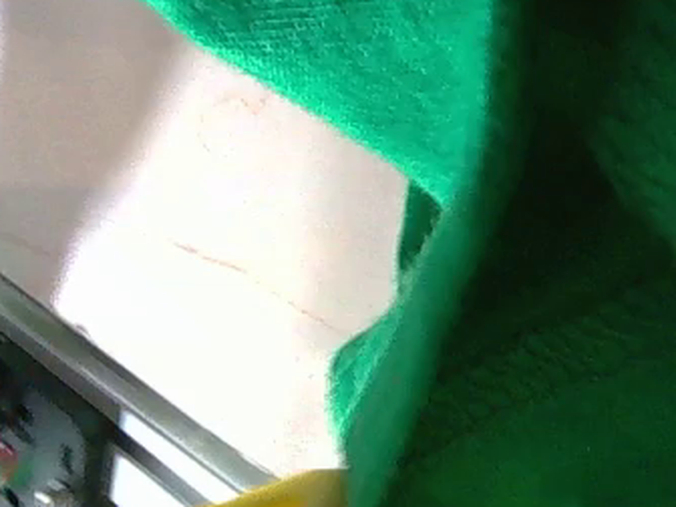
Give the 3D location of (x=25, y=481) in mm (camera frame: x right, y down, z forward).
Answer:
(-123, 91, 337)

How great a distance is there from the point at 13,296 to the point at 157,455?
10.6 centimetres

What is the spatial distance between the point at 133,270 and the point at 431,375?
8.24 inches

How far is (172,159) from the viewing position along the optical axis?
25.9cm

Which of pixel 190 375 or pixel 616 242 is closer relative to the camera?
pixel 616 242

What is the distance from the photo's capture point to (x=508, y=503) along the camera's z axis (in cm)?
8.7

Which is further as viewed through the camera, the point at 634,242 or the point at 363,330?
the point at 363,330

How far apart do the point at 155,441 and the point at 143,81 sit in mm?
122

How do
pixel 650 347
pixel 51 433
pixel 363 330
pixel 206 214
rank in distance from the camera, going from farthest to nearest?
pixel 51 433 → pixel 206 214 → pixel 363 330 → pixel 650 347

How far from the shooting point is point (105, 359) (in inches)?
11.78

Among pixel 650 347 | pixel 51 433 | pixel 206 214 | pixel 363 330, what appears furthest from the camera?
pixel 51 433

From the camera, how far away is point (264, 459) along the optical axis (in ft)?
0.80

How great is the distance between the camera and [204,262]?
0.831 ft

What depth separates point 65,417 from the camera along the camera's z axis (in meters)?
0.31

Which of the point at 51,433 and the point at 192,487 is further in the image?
the point at 51,433

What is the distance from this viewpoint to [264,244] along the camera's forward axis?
0.763 feet

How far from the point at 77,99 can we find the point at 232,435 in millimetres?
133

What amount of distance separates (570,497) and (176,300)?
200mm

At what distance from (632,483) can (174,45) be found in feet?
0.68

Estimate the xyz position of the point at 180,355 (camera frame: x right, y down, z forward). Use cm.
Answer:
(-5.0, 3.3, 26.8)

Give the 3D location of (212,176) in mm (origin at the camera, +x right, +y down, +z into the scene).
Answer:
(-37, -24, 246)

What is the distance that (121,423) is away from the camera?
0.30 m

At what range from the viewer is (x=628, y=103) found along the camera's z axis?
0.276 feet
